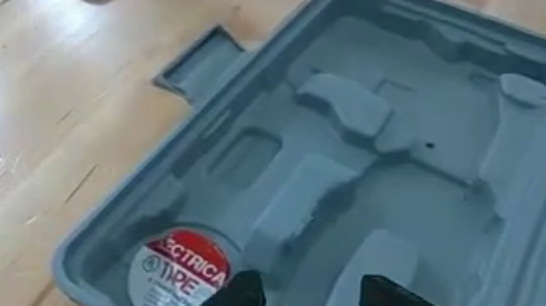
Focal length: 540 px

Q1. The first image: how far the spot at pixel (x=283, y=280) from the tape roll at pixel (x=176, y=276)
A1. 0.037 m.

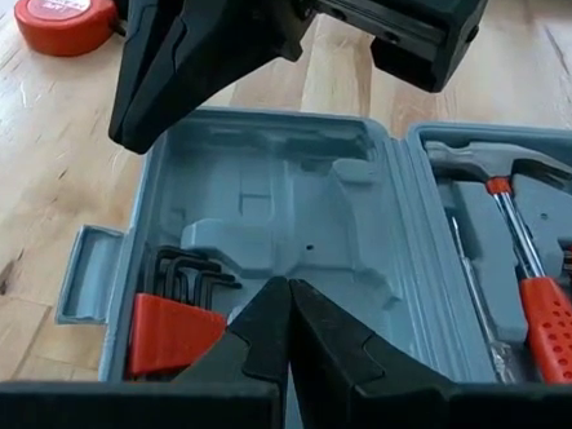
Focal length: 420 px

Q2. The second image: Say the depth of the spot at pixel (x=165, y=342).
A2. 0.152 m.

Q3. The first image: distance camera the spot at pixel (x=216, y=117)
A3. 0.225 m.

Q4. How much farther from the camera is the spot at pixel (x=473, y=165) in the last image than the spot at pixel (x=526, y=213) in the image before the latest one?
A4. 0.040 m.

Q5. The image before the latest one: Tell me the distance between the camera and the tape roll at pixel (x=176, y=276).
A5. 0.181 m.

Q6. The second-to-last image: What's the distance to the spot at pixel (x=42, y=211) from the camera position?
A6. 0.203 m.

